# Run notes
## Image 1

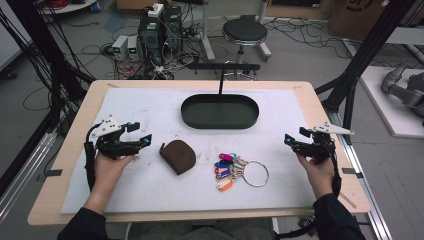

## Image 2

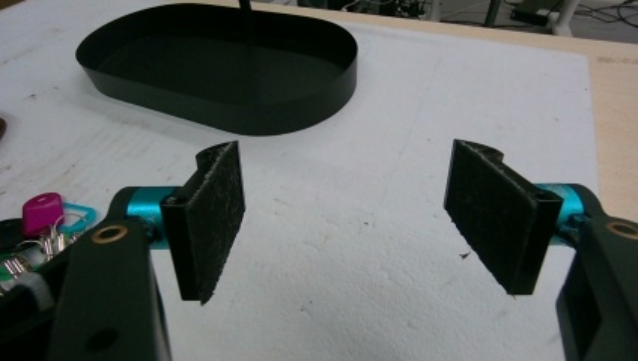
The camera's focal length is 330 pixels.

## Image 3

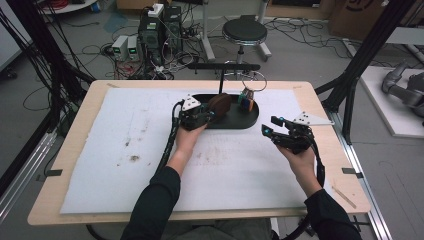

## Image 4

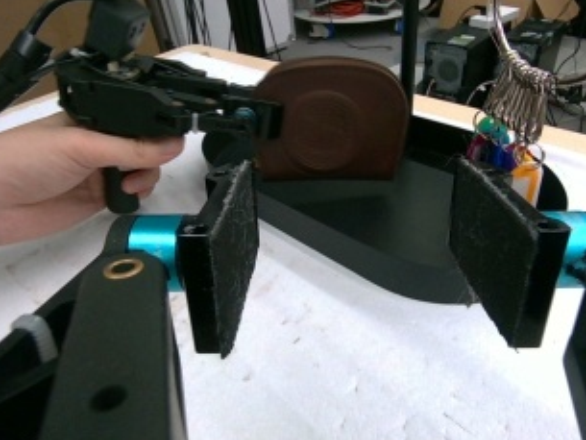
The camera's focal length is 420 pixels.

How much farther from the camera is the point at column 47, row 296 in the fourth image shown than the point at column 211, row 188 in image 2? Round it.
20 centimeters

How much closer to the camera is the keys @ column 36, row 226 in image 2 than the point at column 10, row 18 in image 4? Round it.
141 centimeters

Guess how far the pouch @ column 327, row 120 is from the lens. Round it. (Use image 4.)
roughly 28 centimeters

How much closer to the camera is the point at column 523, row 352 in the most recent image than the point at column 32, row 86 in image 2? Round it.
14 centimeters

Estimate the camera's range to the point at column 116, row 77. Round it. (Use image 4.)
roughly 25 centimeters

